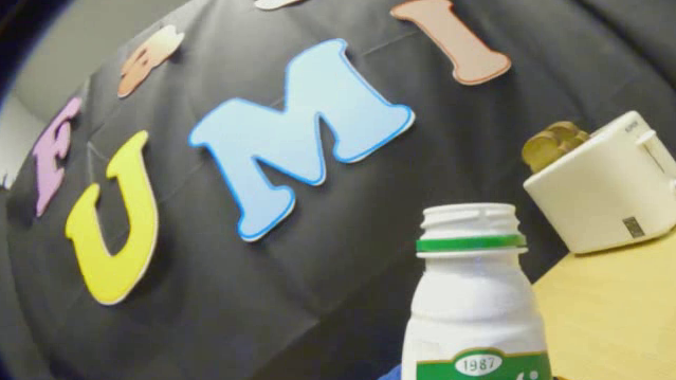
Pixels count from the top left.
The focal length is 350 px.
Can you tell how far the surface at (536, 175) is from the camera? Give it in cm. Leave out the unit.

43.4

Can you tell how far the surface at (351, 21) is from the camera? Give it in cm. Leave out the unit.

70.4

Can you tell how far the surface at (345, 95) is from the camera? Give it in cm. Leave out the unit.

62.5

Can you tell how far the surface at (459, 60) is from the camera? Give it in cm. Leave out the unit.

62.7

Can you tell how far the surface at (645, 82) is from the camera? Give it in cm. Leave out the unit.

46.0

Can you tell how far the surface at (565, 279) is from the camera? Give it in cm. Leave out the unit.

41.2

